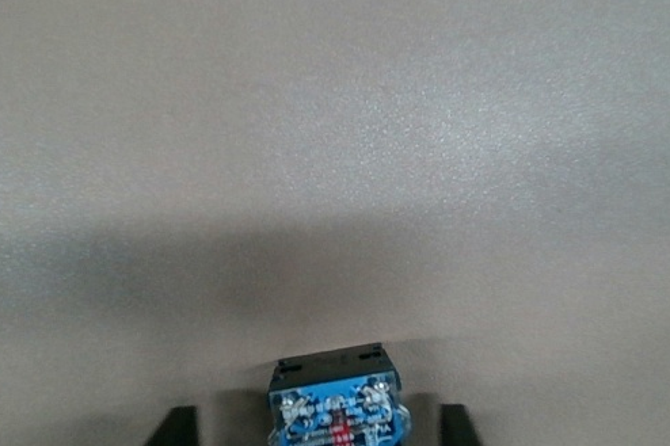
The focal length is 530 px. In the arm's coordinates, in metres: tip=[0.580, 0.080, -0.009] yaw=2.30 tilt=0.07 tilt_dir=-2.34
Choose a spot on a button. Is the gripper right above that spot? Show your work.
Button: at (332, 439)
Where the gripper would land: (318, 423)
Gap right in the picture ≈ 0.005 m
Gap up in the picture ≈ 0.007 m (as if seen from straight overhead; perspective puts the point's pixel below the landing spot)
Picture right, in the arm's axes = (cos(yaw), sin(yaw)) = (cos(2.30), sin(2.30)) = (-0.666, 0.746)
Picture up, in the arm's axes = (-sin(yaw), cos(yaw)) = (-0.746, -0.666)
Move = gap right × picture right + gap up × picture up = 0.005 × (-0.666, 0.746) + 0.007 × (-0.746, -0.666) = (-0.009, -0.001) m
New position = tip + move = (0.580, 0.080) + (-0.009, -0.001) = (0.571, 0.079) m
Length of the move = √((-0.009)² + (-0.001)²) = 0.009 m
Lined up (within 0.02 m)? 0.009 < 0.02, so yes
